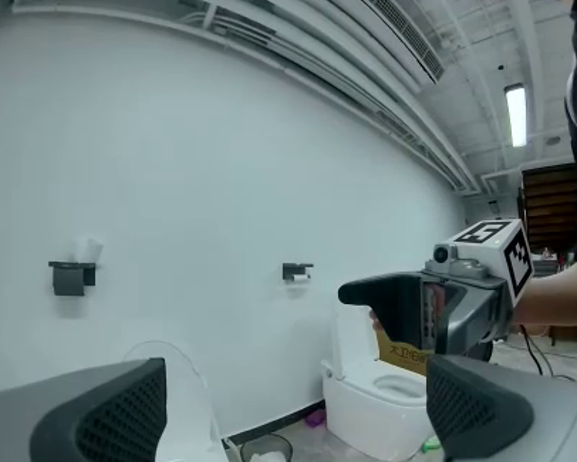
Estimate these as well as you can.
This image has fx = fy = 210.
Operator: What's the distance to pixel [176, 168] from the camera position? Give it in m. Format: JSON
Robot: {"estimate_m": 1.022}
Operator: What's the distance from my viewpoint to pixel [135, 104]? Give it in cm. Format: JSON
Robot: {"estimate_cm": 92.6}
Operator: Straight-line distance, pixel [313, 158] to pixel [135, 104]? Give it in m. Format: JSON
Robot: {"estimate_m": 1.161}
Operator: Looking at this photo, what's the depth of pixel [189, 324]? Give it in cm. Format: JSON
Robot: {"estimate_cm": 93.2}
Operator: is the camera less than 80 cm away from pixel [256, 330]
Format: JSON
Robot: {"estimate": false}
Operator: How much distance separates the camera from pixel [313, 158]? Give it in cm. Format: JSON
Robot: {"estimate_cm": 153.7}
